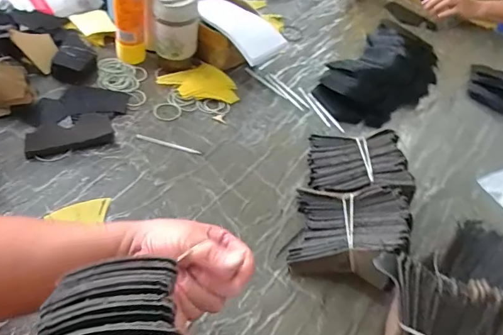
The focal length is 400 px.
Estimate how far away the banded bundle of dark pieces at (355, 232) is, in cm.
53.9
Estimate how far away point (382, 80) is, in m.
0.81
